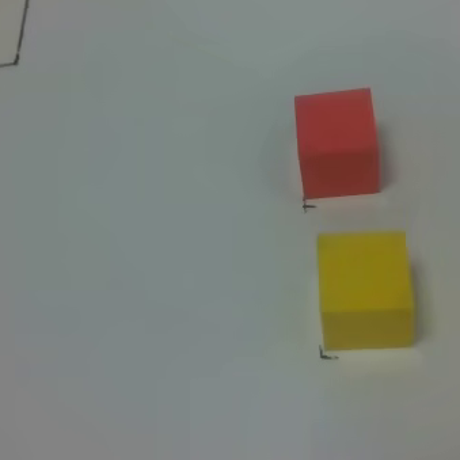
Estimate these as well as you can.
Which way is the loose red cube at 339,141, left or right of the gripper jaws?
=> right
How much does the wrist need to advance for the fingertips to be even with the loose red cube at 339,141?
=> about 0.286 meters
